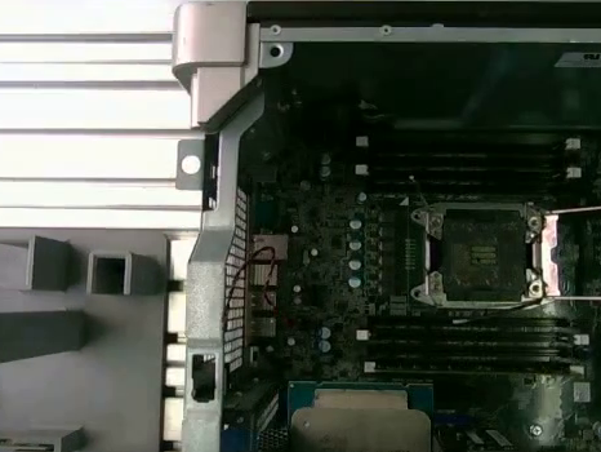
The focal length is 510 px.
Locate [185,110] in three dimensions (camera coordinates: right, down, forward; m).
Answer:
(-0.091, -0.091, 0.415)

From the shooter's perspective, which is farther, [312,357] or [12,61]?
[12,61]

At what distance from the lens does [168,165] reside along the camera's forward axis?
16.13 inches

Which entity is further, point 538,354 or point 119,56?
point 119,56

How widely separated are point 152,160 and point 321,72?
19.1 cm

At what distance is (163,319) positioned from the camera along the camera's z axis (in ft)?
1.276

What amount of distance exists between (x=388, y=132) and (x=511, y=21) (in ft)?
0.498

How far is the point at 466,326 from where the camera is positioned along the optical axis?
0.351 metres

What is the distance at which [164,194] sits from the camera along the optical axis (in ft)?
1.336

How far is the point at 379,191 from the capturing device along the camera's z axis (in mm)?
369

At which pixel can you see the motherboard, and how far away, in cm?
(333, 258), 36.7 cm

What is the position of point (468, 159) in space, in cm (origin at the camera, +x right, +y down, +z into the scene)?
(12.2, -4.8, 36.7)

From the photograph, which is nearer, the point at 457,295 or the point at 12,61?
the point at 457,295

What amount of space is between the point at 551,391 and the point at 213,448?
0.818 ft

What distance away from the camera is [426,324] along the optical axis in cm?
35.3

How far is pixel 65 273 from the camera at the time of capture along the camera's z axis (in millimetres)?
396

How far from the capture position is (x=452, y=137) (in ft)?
1.216

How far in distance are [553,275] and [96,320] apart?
33.4cm
